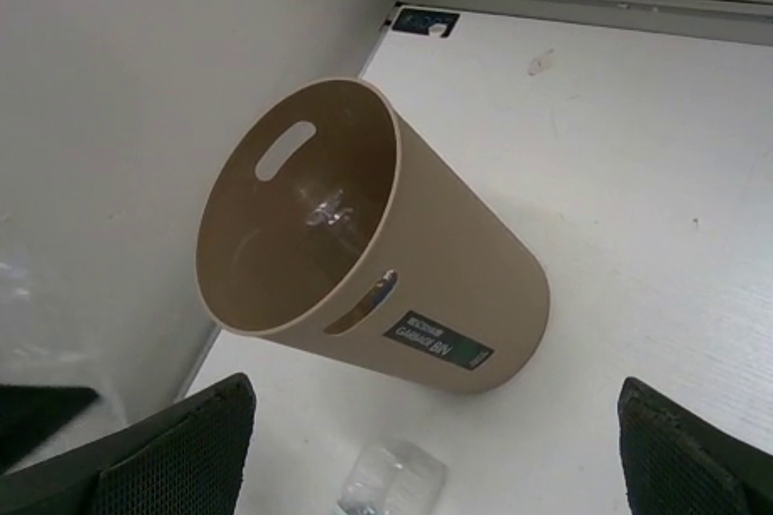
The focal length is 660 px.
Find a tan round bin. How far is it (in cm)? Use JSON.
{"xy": [358, 270], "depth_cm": 38.6}
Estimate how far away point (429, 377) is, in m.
0.537
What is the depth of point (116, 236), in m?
0.782
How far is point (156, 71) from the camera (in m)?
0.740
